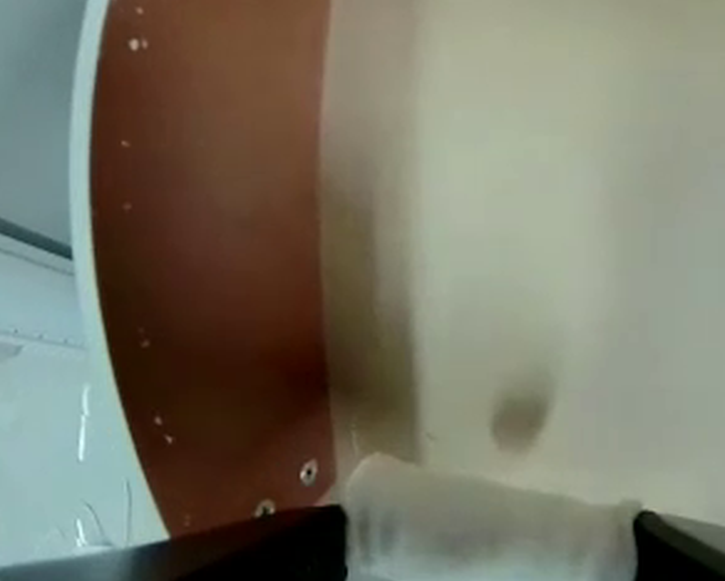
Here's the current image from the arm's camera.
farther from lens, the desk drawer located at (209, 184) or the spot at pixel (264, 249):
spot at pixel (264, 249)
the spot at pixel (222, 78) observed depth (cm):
12.2
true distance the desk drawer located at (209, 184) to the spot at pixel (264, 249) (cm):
3.3
